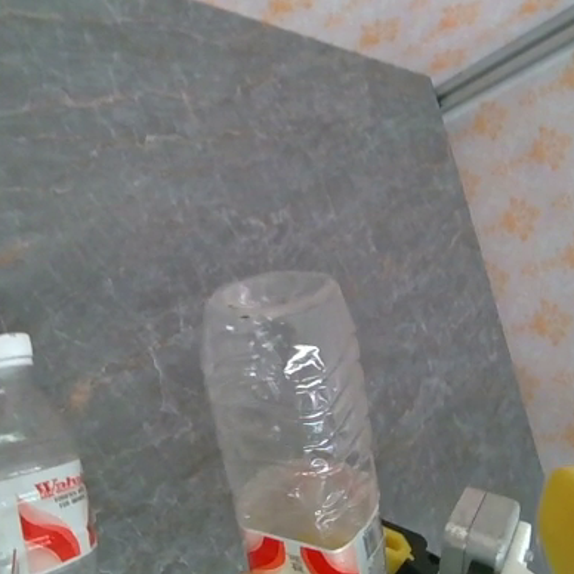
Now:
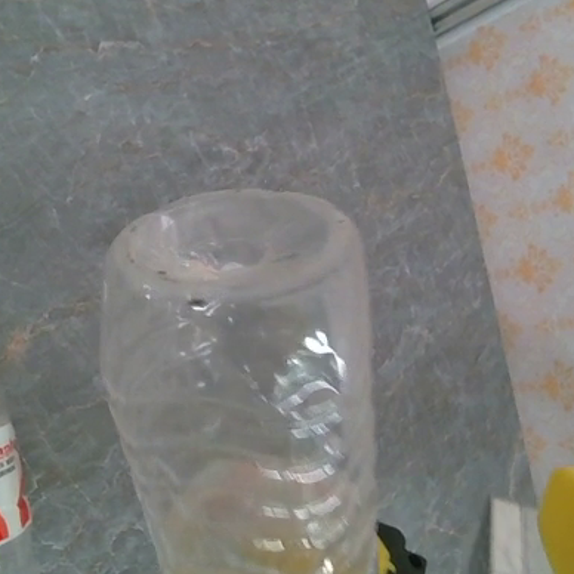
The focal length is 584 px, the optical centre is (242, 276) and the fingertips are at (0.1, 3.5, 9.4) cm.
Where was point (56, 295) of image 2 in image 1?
[112, 352]
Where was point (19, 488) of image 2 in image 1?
[88, 515]
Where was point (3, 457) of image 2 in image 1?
[76, 487]
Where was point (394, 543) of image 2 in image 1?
[416, 544]
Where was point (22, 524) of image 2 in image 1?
[91, 545]
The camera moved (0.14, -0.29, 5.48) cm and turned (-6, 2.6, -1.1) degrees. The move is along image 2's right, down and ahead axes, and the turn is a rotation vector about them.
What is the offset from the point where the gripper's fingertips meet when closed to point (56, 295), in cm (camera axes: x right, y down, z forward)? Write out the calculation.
In image 1: (112, 352)
Lens distortion: small
Corrected for the turn = (112, 352) rotated by (6, -2.6, 1.1) degrees = (84, 288)
Shift in x = 84 - 56 = 28 px
Pixels from centre = 84 - 242 = -158 px
Depth = (focal length * move right - pixels from centre * move ahead) / shift = (584 * 0.14 - (-158) * 5.48) / 28 = (81.76 - (-865.84)) / 28 = 947.6 / 28 = 33.8 cm
Right of the camera = (x - centre x) * depth / focal length = (56 - 242) * 33.8 / 584 = -10.8 cm
Down from the camera = (y - centre y) * depth / focal length = (295 - 276) * 33.8 / 584 = 1.1 cm
From the fingertips = (right, down, depth) - fingertips = (-10.8, 1.1, 33.8) - (0.1, 3.5, 9.4) = (-10.9, -2.4, 24.4) cm
If I closed now, would that point be between the fingertips? no
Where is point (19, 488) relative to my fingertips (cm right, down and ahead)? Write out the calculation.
In image 1: (88, 515)
Lens distortion: small
Corrected for the turn = (88, 515) rotated by (6, -2.6, 1.1) degrees = (61, 446)
Shift in x = 61 - 19 = 42 px
Pixels from centre = 61 - 242 = -181 px
Depth = (focal length * move right - pixels from centre * move ahead) / shift = (584 * 0.14 - (-181) * 5.48) / 42 = (81.76 - (-991.88)) / 42 = 1073.64 / 42 = 25.6 cm
Right of the camera ≈ -9.8 cm
Down from the camera ≈ 9.4 cm
From the fingertips = (right, down, depth) - fingertips = (-9.8, 9.4, 25.6) - (0.1, 3.5, 9.4) = (-9.9, 5.9, 16.2) cm
If I closed now, would that point be between the fingertips? no
